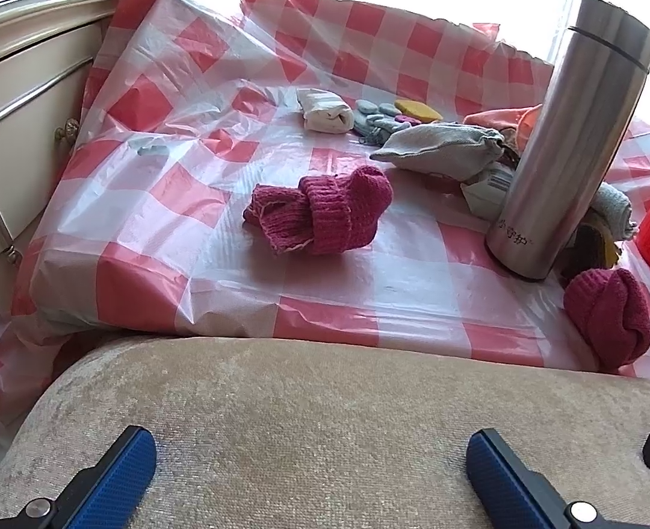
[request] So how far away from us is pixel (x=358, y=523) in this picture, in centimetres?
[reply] 9 cm or so.
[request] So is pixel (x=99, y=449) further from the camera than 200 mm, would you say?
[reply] no
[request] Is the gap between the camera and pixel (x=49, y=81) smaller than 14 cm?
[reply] no
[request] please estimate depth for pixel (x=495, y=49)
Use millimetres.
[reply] Close to 563 mm.
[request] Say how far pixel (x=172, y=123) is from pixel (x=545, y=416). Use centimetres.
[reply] roughly 38 cm
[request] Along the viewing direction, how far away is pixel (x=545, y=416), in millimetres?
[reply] About 132 mm from the camera.
